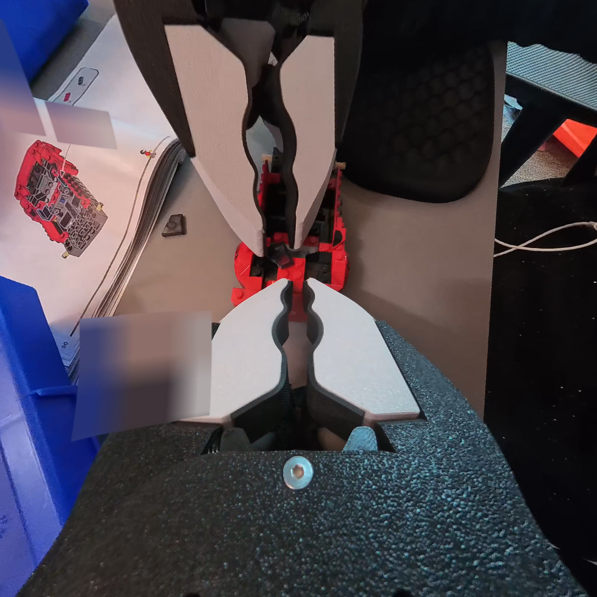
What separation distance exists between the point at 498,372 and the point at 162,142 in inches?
12.00

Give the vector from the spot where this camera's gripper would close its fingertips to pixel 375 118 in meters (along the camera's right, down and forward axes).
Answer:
(0.060, -0.132, 0.052)

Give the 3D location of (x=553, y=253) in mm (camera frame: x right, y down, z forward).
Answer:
(202, -36, 199)

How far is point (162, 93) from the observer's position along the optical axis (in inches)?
3.72

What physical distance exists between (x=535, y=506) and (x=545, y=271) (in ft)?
0.644

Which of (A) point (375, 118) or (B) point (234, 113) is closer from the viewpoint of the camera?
(B) point (234, 113)

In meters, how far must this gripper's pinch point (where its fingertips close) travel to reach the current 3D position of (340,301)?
0.043

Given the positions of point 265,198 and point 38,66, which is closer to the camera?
point 265,198

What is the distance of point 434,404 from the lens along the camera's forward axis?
0.066 m

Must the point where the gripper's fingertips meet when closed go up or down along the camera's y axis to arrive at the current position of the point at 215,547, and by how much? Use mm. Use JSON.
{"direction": "down", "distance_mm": 49}

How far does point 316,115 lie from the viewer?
0.115m

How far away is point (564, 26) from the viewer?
201mm

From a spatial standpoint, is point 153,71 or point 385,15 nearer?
point 153,71

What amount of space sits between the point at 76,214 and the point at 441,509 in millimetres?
247

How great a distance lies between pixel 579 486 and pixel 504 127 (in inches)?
57.37

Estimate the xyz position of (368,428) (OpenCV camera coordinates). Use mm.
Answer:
(17, 32, 61)

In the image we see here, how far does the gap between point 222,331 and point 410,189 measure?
0.585ft

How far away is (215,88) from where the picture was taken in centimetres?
9.9

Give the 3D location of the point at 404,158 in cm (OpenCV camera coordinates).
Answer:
(7.9, -10.6, 18.9)

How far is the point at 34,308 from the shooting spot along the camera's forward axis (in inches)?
5.23

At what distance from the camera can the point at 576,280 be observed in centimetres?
18.5

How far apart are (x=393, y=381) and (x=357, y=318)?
0.030m

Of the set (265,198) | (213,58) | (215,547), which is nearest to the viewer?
(215,547)

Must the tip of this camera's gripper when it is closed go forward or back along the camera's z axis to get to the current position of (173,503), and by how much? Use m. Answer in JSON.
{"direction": "back", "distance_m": 0.099}

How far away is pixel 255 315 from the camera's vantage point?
0.329 feet

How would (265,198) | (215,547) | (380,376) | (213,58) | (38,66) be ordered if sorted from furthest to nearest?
(38,66) > (265,198) > (213,58) > (380,376) > (215,547)

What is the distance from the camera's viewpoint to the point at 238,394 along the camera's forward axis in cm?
7.0
